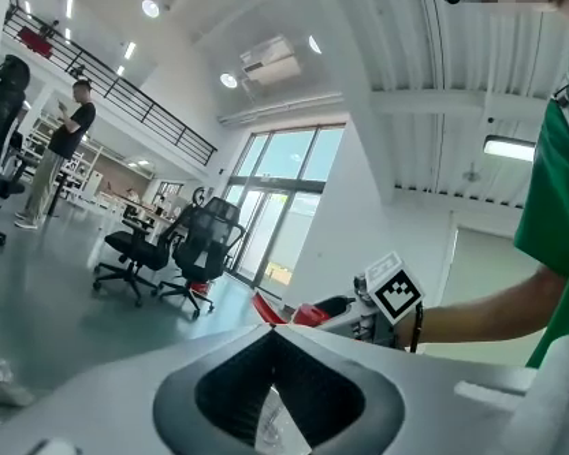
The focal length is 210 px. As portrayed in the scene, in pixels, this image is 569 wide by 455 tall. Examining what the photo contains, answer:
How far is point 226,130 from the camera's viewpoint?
7.013 meters

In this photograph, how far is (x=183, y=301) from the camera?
2008 millimetres

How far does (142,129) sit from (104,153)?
5.736ft

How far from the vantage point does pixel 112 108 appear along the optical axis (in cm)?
379.0

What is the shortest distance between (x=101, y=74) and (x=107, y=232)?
4.673m

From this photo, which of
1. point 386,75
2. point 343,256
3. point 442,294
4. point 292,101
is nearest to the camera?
point 386,75

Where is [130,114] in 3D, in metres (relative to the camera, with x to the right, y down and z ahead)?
(-4.011, -3.007, 4.221)

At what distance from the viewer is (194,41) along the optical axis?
4.494 m

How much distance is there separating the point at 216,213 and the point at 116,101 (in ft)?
18.704

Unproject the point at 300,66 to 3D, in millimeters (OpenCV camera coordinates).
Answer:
(417, -3827, 4178)

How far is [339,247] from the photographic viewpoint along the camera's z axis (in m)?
3.454

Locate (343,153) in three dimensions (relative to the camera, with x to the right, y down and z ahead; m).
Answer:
(1.223, -1.504, 4.033)

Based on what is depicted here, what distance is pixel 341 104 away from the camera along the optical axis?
430.0 centimetres

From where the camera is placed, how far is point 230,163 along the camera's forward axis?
612.2cm

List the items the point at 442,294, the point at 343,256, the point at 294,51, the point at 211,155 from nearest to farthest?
the point at 442,294 < the point at 343,256 < the point at 294,51 < the point at 211,155

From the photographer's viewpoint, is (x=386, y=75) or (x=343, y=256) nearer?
(x=386, y=75)

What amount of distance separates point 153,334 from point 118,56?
7118 millimetres

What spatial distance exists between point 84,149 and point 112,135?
0.950 m

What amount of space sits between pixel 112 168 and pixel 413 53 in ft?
24.860

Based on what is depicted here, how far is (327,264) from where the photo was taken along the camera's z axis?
136.55 inches

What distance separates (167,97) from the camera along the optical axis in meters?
5.103

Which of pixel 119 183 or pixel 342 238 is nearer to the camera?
pixel 342 238

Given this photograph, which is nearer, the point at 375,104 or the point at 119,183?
the point at 375,104
